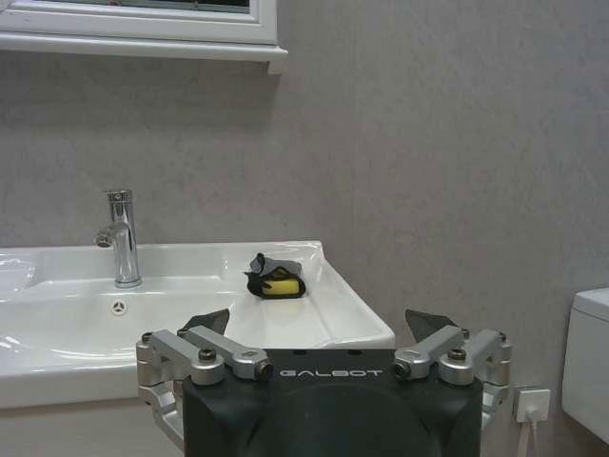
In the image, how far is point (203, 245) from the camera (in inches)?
31.74

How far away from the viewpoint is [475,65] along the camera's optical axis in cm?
85.5

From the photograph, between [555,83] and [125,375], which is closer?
[125,375]

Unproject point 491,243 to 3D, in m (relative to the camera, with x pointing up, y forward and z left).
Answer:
(-0.030, 0.921, -0.477)

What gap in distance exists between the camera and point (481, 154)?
88.7 centimetres

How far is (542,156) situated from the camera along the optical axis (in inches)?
35.80

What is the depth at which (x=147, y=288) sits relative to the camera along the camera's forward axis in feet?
2.392

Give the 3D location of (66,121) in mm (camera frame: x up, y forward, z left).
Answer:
(223, 749, 472)

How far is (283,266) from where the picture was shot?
0.676 meters

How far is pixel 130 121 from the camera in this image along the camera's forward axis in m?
0.766

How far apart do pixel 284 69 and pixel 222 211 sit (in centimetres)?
33.3

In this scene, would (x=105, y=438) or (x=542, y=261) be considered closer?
(x=105, y=438)

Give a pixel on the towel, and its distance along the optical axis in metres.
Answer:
(277, 278), 0.662 metres

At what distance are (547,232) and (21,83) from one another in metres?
1.231

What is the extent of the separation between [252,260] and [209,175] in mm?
205

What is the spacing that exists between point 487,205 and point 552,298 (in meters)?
0.316

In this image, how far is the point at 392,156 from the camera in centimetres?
85.8

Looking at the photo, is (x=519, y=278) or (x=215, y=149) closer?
(x=215, y=149)
